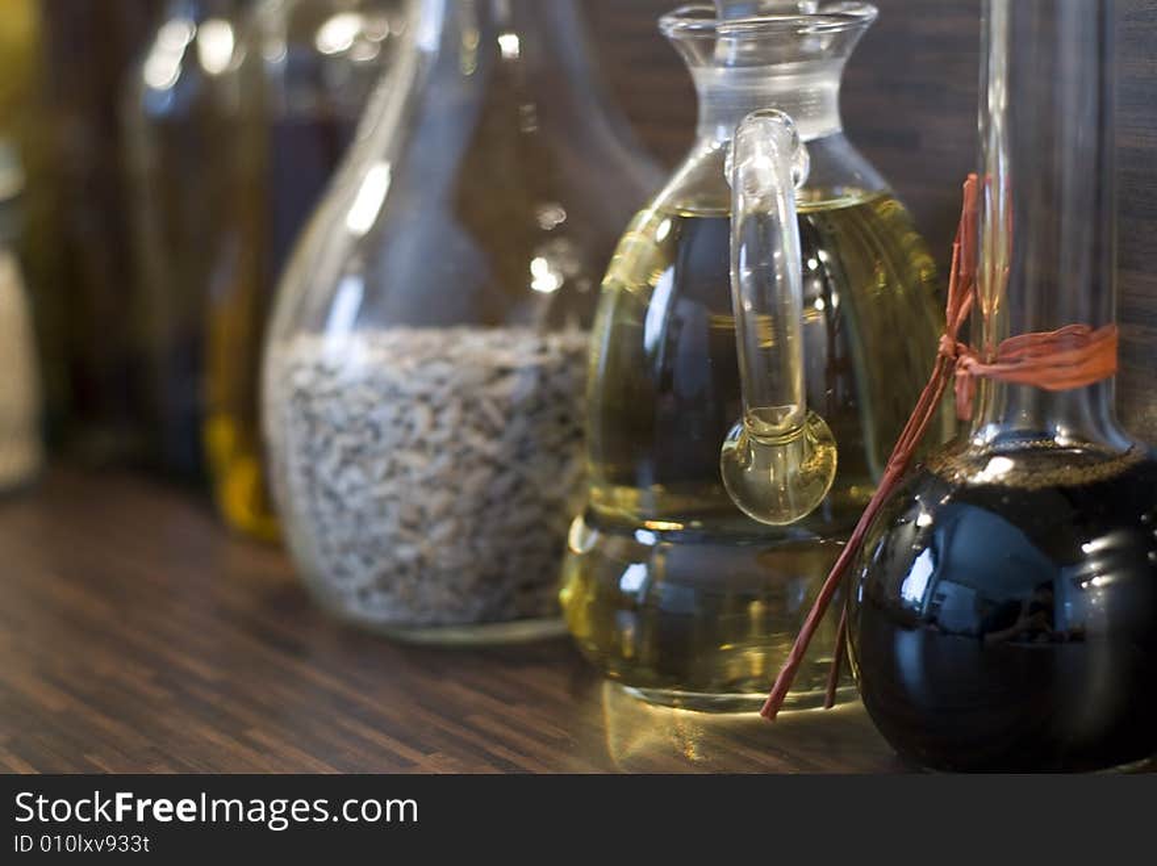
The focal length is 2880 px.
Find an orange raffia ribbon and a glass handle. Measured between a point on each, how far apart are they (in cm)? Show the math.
Orange raffia ribbon: pixel (957, 368), depth ≈ 56.8 cm
Glass handle: pixel (772, 331), depth ≈ 56.4 cm
Gap across the image ≈ 3.8 cm
Depth gap = 56.8 − 56.4 = 0.4 cm
Straight-line distance = √(gap across the image² + depth gap²) = √(3.8² + 0.4²) = 3.8 cm
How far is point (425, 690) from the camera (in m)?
0.643
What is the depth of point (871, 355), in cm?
59.6
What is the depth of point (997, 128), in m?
0.554
